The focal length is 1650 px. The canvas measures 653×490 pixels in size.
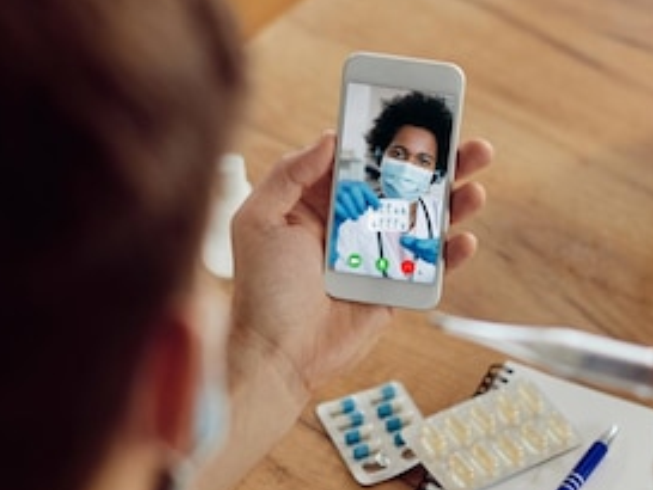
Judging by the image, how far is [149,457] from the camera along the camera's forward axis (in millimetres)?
607

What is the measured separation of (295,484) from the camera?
1038 mm

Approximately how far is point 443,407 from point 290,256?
14cm

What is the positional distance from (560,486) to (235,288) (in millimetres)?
256

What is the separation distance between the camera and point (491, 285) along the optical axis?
1164mm

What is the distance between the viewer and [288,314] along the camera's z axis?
108cm

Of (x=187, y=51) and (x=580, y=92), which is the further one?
(x=580, y=92)

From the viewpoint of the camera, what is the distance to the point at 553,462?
1.03 m

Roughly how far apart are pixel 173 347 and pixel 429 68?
578mm

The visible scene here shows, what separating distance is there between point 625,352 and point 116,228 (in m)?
0.55

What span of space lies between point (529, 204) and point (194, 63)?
2.35 ft

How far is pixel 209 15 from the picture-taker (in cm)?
55

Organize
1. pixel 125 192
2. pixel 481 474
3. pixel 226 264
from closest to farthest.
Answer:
pixel 125 192, pixel 481 474, pixel 226 264

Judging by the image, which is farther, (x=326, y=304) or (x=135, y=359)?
(x=326, y=304)

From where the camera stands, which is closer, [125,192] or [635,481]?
[125,192]

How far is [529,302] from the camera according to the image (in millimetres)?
1150

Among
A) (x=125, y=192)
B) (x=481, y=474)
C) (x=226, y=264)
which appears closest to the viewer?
(x=125, y=192)

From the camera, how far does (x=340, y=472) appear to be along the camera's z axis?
1044 millimetres

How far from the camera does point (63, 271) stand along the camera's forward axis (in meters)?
0.50

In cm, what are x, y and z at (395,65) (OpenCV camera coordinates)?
(5, -12, 112)

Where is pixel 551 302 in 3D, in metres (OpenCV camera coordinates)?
(0.16, 0.04, 1.15)

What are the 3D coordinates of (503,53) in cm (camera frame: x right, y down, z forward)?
(15, -16, 136)

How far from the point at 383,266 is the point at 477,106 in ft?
0.84
